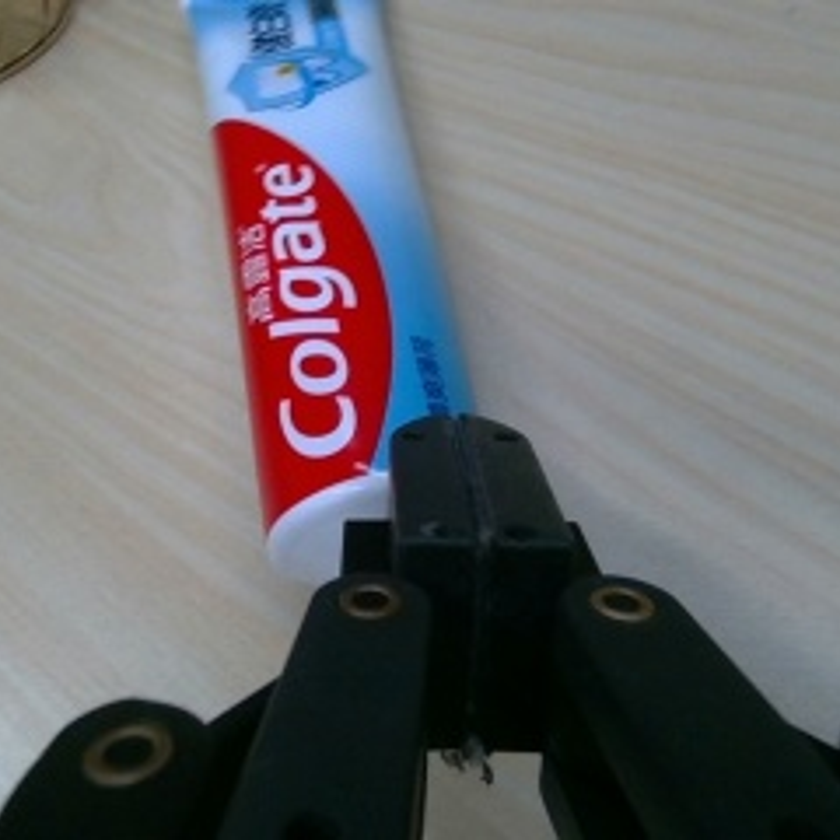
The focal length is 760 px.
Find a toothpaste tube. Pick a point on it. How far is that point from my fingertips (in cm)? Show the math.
Where the fingertips would meet: at (437, 464), depth ≈ 11.2 cm
Toothpaste tube: at (355, 369), depth ≈ 12.2 cm
Ahead = object depth - fingertip depth = 12.2 - 11.2 = 1.0 cm
Right of the fingertips ≈ -1.2 cm
Down from the fingertips ≈ -1.5 cm
Total distance = sqrt(ahead^2 + right^2 + down^2) = sqrt(1.0^2 + (-1.2)^2 + (-1.5)^2) = 2.2 cm
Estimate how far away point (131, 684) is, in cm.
13.7
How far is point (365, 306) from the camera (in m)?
0.14
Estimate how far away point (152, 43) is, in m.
0.23
